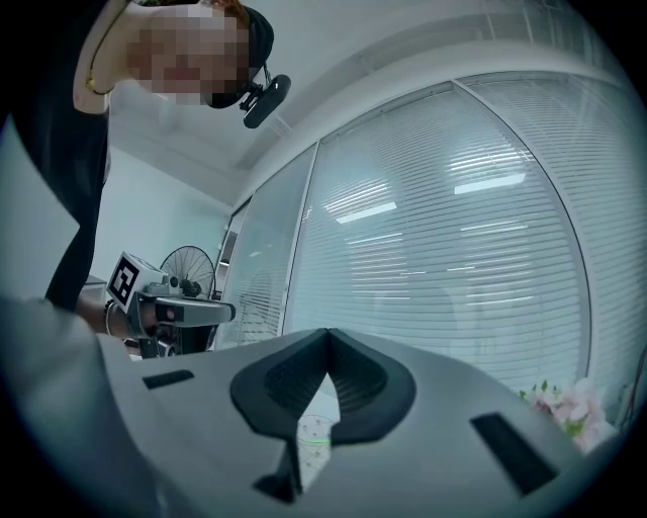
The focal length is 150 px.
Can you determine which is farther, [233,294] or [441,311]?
[233,294]

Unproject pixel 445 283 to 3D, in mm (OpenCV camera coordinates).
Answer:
(327, 77, 352)

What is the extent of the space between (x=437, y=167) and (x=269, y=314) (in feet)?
3.28

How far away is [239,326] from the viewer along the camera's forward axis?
92.3cm

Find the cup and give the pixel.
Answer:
(315, 434)

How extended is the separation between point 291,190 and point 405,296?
96.5 centimetres

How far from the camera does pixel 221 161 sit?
2006mm

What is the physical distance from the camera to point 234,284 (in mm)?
1148

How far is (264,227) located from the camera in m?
1.10

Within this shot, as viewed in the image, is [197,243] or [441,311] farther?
[197,243]

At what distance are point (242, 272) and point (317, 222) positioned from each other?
0.77m

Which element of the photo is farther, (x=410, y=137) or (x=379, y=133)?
(x=379, y=133)

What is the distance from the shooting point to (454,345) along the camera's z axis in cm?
28.9

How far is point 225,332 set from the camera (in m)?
1.04

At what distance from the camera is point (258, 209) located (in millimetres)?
1305

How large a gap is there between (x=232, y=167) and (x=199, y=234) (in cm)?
127.8

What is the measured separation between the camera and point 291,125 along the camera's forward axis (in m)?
1.71

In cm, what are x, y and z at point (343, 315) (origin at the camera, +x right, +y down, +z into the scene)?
(6.2, 21.0, 51.7)
